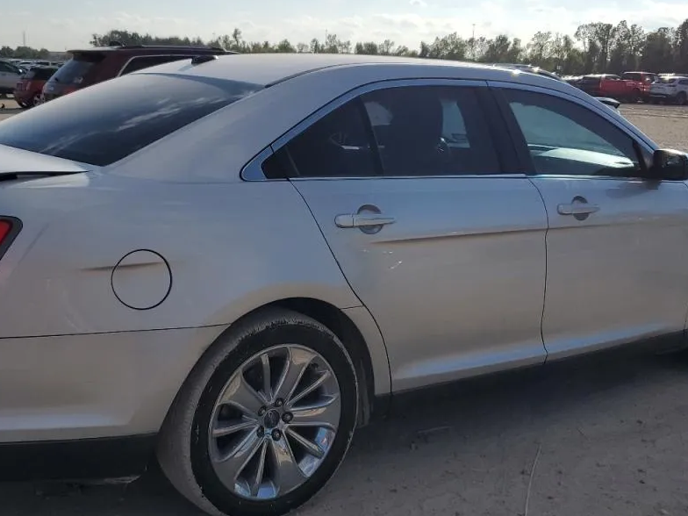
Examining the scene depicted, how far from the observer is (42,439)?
2801 millimetres

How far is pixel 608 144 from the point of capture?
4.64 metres

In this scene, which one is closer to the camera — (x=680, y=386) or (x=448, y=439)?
(x=448, y=439)

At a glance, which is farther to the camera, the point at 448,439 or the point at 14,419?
the point at 448,439

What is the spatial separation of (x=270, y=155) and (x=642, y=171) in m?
2.22

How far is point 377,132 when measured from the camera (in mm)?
3724

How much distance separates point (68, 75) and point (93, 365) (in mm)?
11656

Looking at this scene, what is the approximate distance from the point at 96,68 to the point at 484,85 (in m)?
9.94

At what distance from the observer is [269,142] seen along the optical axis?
3.35m

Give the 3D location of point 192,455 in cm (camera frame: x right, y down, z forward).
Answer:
(-51, 67, 310)

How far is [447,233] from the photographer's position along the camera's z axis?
3699 mm

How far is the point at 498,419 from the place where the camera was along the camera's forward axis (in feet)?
14.8

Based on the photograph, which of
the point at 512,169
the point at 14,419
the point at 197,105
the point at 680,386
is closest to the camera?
the point at 14,419

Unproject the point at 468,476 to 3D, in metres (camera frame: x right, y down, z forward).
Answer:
(0.52, 0.91, 3.86)

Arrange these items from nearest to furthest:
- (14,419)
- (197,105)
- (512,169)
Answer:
(14,419)
(197,105)
(512,169)

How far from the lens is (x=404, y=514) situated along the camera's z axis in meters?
3.50

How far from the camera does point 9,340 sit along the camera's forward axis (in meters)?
2.69

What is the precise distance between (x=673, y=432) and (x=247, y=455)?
225 centimetres

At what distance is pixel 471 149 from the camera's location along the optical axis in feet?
13.2

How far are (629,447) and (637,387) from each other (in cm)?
90

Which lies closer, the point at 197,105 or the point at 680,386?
the point at 197,105

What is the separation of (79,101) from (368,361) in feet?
5.40

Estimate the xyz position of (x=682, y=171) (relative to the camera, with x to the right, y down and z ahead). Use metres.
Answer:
(1.73, -0.44, 4.79)
